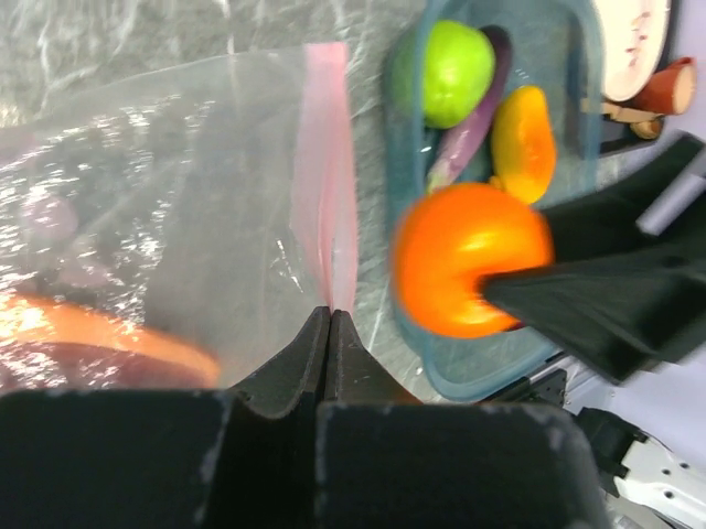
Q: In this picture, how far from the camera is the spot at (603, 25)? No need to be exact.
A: ~53 cm
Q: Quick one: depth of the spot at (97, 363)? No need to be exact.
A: ~28 cm
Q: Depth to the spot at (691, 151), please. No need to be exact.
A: ~21 cm
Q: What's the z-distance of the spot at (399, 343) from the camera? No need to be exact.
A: ~45 cm
